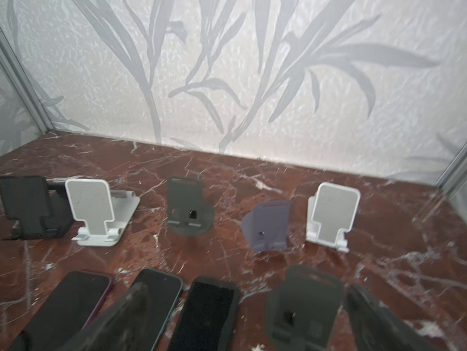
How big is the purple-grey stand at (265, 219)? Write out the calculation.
Real span ~ 8.3 cm
Edge pixels: (265, 202), (265, 250)
Span in the image = 250 - 202 = 48 px
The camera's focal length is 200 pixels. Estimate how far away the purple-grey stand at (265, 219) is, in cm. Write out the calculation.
Distance from the camera = focal length * real span / span in the image = 200 * 8.3 / 48 = 34.6 cm
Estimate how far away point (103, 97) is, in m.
0.583
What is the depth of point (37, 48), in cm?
53.2
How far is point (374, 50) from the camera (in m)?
0.409
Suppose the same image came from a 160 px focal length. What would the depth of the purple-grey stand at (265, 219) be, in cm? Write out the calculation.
Distance from the camera = focal length * real span / span in the image = 160 * 8.3 / 48 = 27.7 cm
